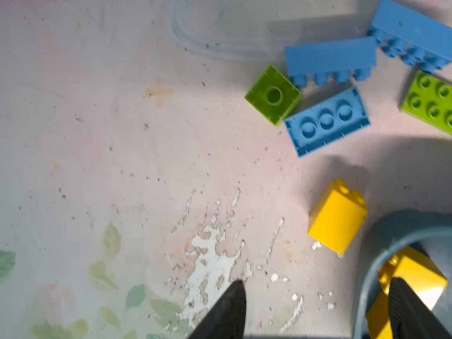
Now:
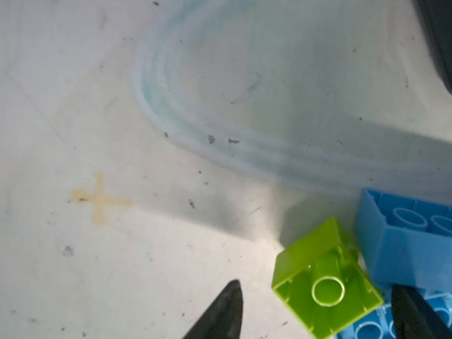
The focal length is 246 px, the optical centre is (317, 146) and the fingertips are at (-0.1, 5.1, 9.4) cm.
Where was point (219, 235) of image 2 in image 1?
[219, 98]
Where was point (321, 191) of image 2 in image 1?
[265, 59]
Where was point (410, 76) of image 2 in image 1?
out of view
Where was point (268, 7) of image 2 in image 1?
out of view
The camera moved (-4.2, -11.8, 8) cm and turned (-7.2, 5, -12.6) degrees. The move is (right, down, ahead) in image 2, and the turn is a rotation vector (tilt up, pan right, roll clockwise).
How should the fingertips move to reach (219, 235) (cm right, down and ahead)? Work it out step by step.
Match in image 1: (219, 98)
Lens distortion: small
With the camera's turn undone = (219, 98) rotated by (7.2, -5, 12.6) degrees = (206, 38)
Parallax in y = 38 - 235 = -197 px
Pixels from centre = 38 - 146 = -108 px
Depth = (focal length * move down - pixels from centre * move ahead) / parallax = (246 * (-11.8) - (-108) * 8) / (-197) = (-2902.8 - (-864)) / (-197) = -2038.8 / (-197) = 10.3 cm
Right of the camera ≈ -4.1 cm
Down from the camera ≈ 3.5 cm
Offset = (right, down, depth) - fingertips = (-4.1, 3.5, 10.3) - (-0.1, 5.1, 9.4) = (-4.0, -1.6, 0.9) cm
Between the fingers? no
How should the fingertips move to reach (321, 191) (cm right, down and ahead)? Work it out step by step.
Match in image 1: (265, 59)
Lens distortion: small, but non-square pixels can throw off triangulation
Depth by eye ≈ 10.8 cm
Right of the camera ≈ 0.2 cm
Down from the camera ≈ 1.8 cm
Offset = (right, down, depth) - fingertips = (0.2, 1.8, 10.8) - (-0.1, 5.1, 9.4) = (0.3, -3.3, 1.4) cm
Between the fingers? no
